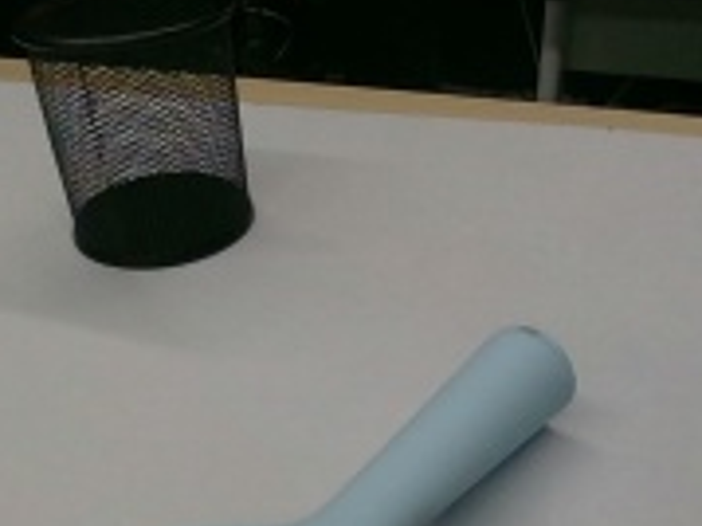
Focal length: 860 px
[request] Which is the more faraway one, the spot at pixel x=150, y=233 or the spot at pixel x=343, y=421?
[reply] Of the spot at pixel x=150, y=233 and the spot at pixel x=343, y=421, the one farther from the camera is the spot at pixel x=150, y=233.
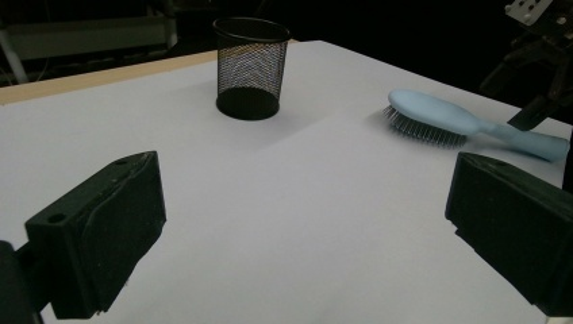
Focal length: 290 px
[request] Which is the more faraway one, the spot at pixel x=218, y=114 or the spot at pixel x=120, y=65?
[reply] Of the spot at pixel x=218, y=114 and the spot at pixel x=120, y=65, the one farther from the camera is the spot at pixel x=120, y=65.
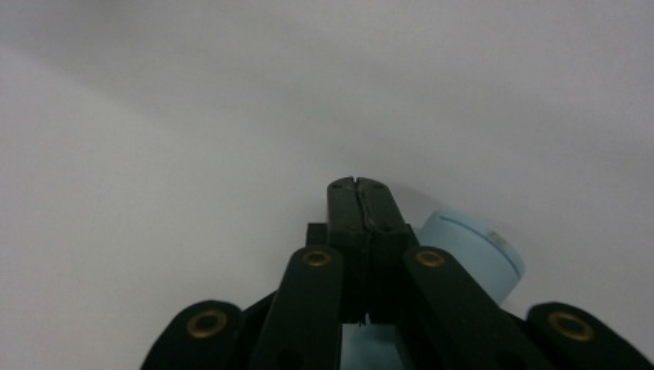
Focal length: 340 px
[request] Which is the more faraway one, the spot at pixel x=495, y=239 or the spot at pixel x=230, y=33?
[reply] Of the spot at pixel x=495, y=239 and the spot at pixel x=230, y=33, the one farther from the camera is the spot at pixel x=230, y=33.
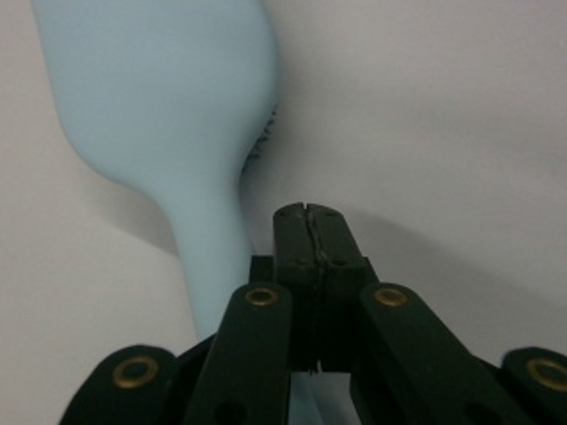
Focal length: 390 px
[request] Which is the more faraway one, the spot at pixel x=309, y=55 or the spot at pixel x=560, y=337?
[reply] Of the spot at pixel x=309, y=55 and the spot at pixel x=560, y=337, the one farther from the camera is the spot at pixel x=309, y=55.
